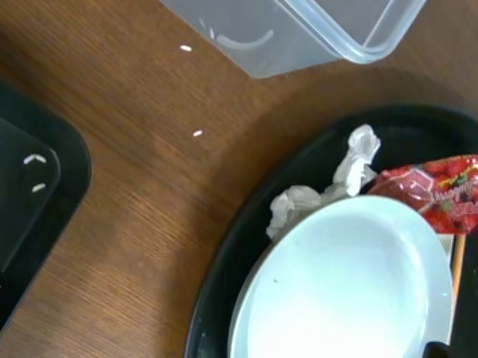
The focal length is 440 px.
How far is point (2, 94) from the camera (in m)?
0.202
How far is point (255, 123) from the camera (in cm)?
27.8
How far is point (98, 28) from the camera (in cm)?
23.6
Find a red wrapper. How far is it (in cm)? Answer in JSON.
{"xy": [455, 187], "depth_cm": 31.8}
